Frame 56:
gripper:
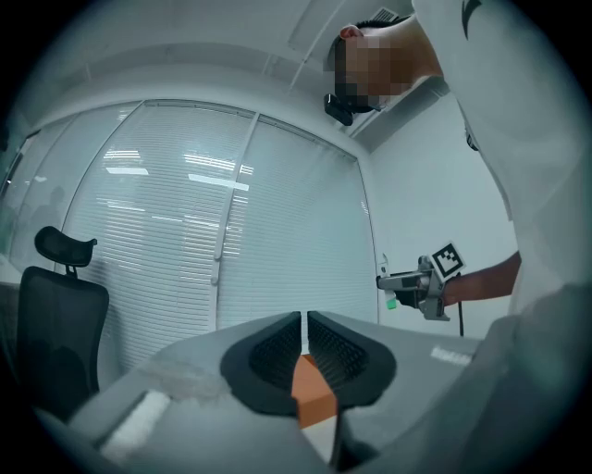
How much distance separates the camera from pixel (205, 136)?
672mm
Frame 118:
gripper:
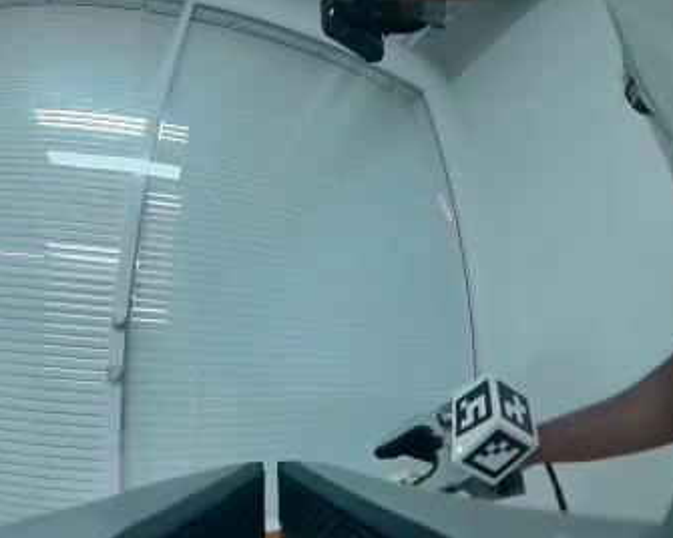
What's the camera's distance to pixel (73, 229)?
485mm
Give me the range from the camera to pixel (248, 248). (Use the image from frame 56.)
661mm
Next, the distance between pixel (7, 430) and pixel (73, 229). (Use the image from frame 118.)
450mm
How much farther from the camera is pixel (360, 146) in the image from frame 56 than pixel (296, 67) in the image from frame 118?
321mm
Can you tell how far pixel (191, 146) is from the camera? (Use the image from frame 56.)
622mm
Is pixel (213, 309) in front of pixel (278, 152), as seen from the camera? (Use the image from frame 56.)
yes
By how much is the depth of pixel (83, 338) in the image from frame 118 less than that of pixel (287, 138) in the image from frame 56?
480mm
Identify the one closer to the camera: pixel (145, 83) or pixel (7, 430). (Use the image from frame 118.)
pixel (7, 430)
